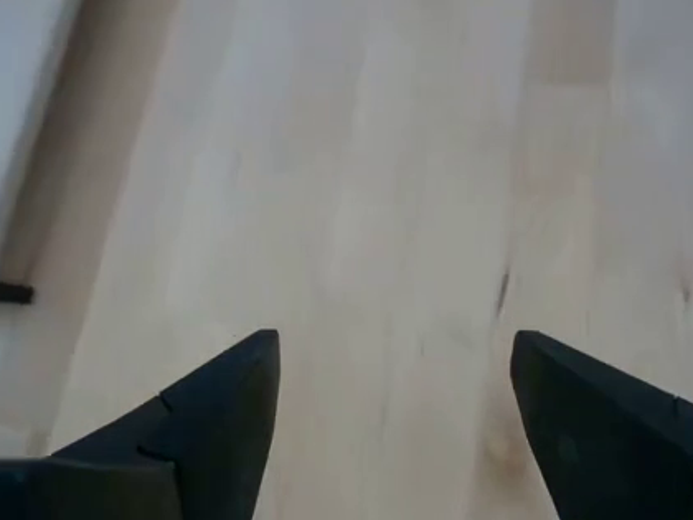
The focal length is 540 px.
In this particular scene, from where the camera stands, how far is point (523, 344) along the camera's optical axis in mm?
101

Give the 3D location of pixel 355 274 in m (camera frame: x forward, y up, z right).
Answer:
(0.299, -0.008, 0.005)

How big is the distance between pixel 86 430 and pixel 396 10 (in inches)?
12.42

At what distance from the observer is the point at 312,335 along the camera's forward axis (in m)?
0.295

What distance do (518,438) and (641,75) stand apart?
0.212 m

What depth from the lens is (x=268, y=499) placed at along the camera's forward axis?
0.905ft

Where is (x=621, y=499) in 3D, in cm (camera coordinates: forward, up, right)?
(7.0, -3.2, 3.7)

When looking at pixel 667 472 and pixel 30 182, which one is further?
pixel 30 182

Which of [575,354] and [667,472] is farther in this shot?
[575,354]

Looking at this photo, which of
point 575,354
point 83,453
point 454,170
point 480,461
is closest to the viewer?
point 83,453

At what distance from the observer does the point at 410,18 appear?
33.6cm

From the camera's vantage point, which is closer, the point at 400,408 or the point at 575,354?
the point at 575,354

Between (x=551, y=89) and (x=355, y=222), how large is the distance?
0.136 meters

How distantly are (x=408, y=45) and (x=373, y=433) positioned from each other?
0.230 meters

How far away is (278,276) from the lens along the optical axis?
0.307m

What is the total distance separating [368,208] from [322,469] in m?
0.144

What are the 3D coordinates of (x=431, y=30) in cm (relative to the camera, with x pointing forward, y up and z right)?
(33.1, 14.2, 5.3)

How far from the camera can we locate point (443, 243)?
295 mm

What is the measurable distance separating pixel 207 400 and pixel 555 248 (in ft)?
0.812

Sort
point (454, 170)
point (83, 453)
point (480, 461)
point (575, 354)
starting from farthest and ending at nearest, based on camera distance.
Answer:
1. point (454, 170)
2. point (480, 461)
3. point (575, 354)
4. point (83, 453)

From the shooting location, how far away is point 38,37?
1.069ft

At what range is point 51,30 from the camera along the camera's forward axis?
325 millimetres

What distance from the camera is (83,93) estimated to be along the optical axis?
0.366m
